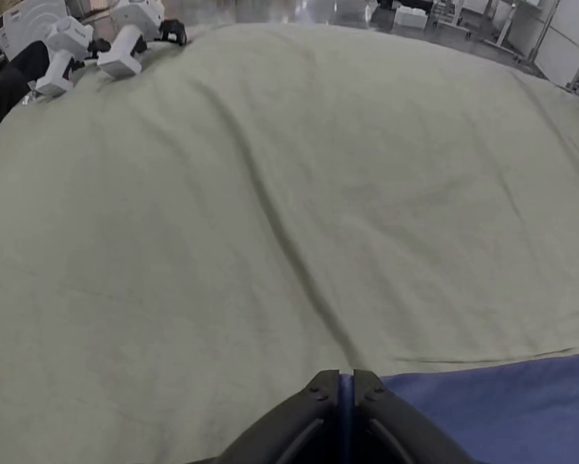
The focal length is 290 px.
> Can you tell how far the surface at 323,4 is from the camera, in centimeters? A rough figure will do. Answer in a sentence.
Seen from the camera, the surface at 323,4 lies at a depth of 294 cm.
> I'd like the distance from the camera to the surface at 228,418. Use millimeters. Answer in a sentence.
From the lens, the surface at 228,418 is about 162 mm away.
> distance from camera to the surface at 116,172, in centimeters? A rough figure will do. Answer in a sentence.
The surface at 116,172 is at a depth of 31 cm.
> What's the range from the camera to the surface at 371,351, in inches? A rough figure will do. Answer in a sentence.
From the viewpoint of this photo, the surface at 371,351 is 7 in away.
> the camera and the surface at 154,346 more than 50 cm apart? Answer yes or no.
no
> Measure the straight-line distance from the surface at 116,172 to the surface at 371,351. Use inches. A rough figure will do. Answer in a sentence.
The distance from the surface at 116,172 to the surface at 371,351 is 13 in.
